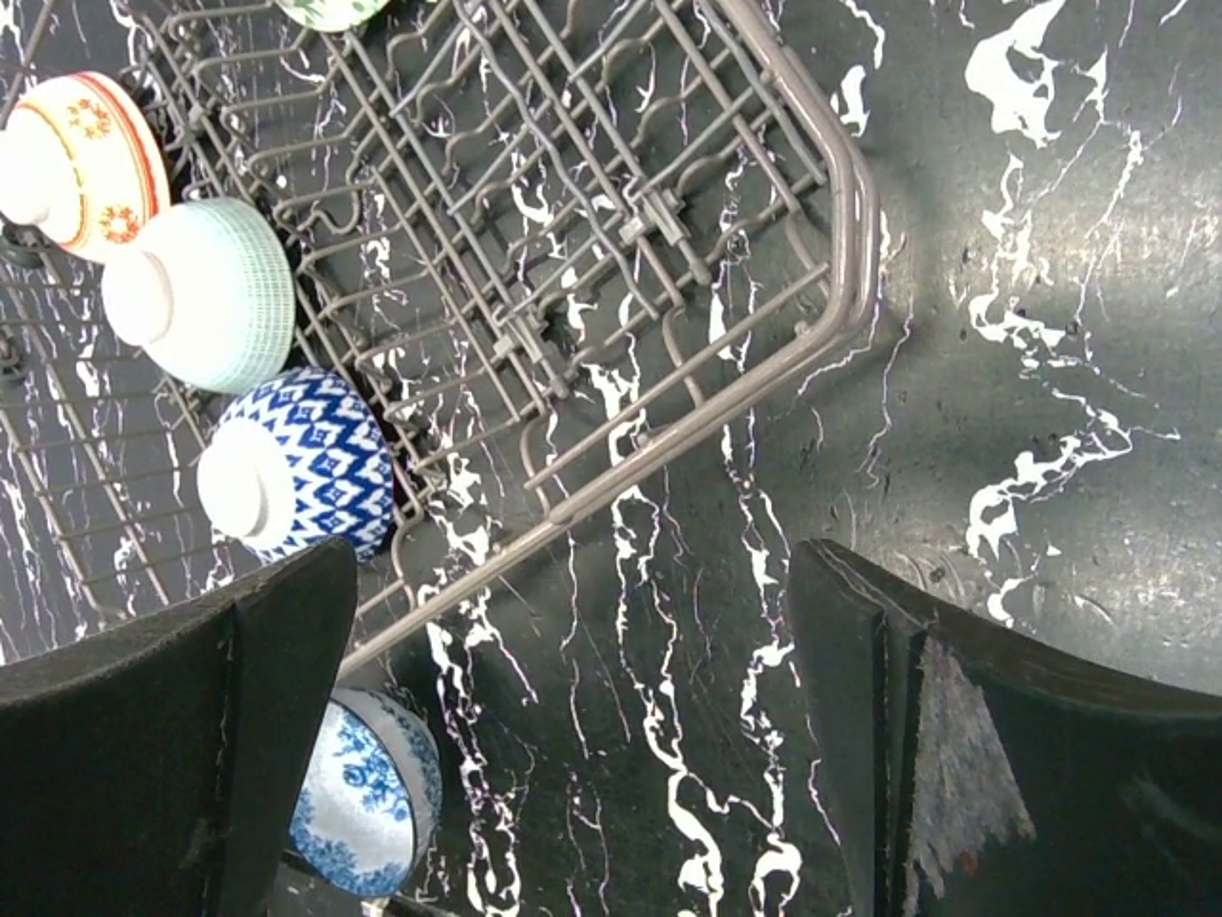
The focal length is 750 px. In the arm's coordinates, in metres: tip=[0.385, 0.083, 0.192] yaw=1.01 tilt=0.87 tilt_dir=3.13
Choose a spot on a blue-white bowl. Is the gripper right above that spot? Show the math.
Blue-white bowl: pixel (294, 472)
Spot straight below the gripper: (813, 445)
Gap right in the picture ≈ -0.241 m
Gap up in the picture ≈ -0.026 m
Picture right, in the arm's axes = (cos(yaw), sin(yaw)) = (cos(1.01), sin(1.01)) = (0.532, 0.847)
Picture up, in the arm's axes = (-sin(yaw), cos(yaw)) = (-0.847, 0.532)
Move = gap right × picture right + gap up × picture up = -0.241 × (0.532, 0.847) + (-0.026) × (-0.847, 0.532) = (-0.106, -0.218) m
Goal = tip + move = (0.385, 0.083) + (-0.106, -0.218) = (0.279, -0.135) m
Distance to move = √((-0.106)² + (-0.218)²) = 0.242 m
Lined up (within 0.02 m)? 0.242 ≥ 0.02, so no
